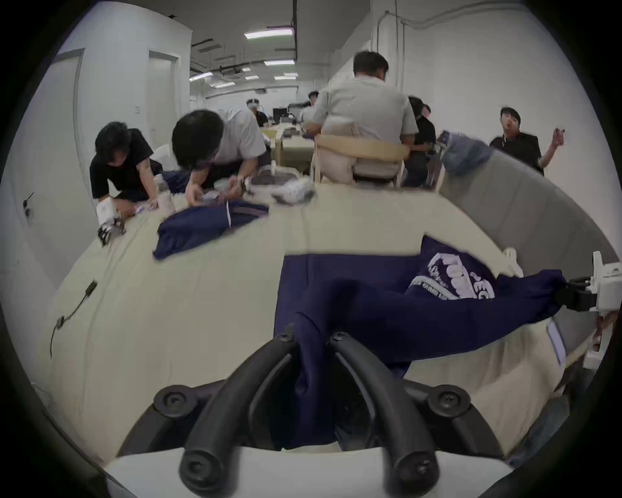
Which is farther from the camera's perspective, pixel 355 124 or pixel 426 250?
pixel 355 124

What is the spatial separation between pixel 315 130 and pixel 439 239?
817 millimetres

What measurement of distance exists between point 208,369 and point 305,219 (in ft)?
1.63

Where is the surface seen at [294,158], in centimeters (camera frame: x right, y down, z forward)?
(-17.8, -96.0, 178.3)

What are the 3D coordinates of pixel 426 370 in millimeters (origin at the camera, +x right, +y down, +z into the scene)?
(203, 212, 237)

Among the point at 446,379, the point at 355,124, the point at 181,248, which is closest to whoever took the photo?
the point at 446,379

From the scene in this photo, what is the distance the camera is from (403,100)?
670mm

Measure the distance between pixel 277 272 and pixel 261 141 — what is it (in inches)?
29.83

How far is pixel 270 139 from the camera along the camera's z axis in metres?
1.02

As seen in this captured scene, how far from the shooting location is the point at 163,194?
0.60m

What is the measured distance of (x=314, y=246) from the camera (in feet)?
1.60

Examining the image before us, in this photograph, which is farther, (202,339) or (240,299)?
(240,299)

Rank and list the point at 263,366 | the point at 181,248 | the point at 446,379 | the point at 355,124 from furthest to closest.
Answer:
1. the point at 355,124
2. the point at 181,248
3. the point at 446,379
4. the point at 263,366

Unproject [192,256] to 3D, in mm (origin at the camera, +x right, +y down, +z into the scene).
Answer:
(-326, 19, 441)

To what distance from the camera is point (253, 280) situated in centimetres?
39.0

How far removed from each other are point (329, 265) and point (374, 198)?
48.6cm

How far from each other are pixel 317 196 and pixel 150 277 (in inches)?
26.13

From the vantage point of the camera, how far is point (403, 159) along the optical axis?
84.7cm

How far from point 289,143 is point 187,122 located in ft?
5.25

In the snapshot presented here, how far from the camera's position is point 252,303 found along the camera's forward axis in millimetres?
345

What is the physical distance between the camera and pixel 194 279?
38.1 cm

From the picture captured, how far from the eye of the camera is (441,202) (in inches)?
32.12

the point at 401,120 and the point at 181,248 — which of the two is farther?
the point at 401,120
